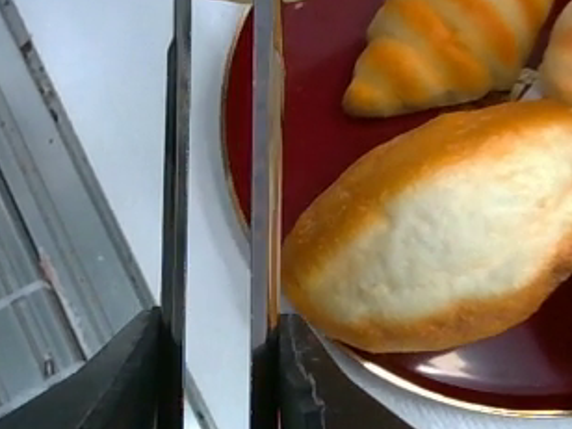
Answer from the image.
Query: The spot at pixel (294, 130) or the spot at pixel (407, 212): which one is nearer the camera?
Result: The spot at pixel (407, 212).
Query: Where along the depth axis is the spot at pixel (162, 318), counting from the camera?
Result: ~14.1 cm.
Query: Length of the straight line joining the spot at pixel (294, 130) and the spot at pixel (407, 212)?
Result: ~12.6 cm.
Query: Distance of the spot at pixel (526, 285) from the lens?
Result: ~28.2 cm.
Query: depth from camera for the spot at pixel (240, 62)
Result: ~38.8 cm.
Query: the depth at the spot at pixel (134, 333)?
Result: ~12.9 cm.
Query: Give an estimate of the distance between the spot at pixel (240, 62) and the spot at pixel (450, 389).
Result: ~19.7 cm.
